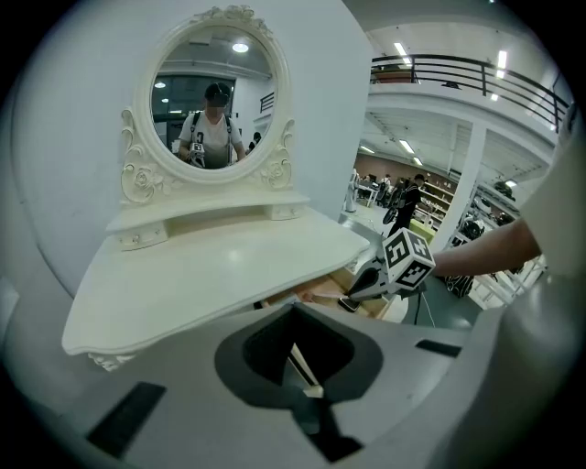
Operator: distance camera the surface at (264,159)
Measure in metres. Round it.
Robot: About 0.52 metres
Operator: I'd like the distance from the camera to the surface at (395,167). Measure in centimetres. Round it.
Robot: About 403 centimetres
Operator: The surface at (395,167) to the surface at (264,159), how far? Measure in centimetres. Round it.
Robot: About 569 centimetres
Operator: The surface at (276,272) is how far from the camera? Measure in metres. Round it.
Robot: About 0.33 metres
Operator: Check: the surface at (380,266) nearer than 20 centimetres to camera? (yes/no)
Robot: No
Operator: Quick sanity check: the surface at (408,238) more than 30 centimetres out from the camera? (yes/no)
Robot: No
